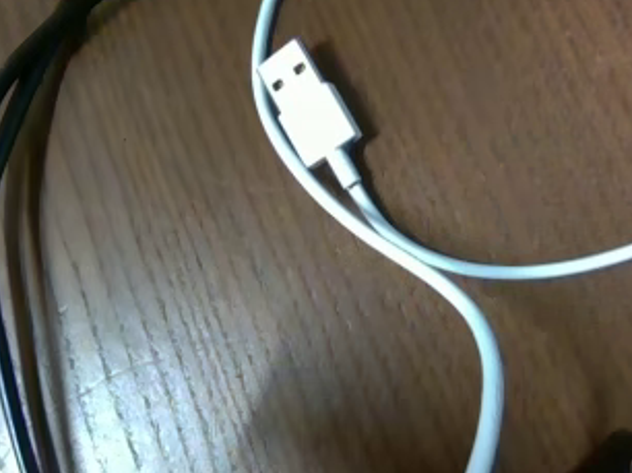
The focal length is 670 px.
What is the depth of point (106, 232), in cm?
16.3
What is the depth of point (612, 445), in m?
0.14
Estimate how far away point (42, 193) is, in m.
0.17
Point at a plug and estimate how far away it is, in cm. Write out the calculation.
Location: (317, 120)
Edges: (275, 52), (340, 160)
Size in pixels = √((340 − 275)² + (160 − 52)²) = 126 px
Real size ≈ 2.8 cm
Depth = focal length × real size / size in pixels = 670 × 2.8 / 126 = 14.9 cm
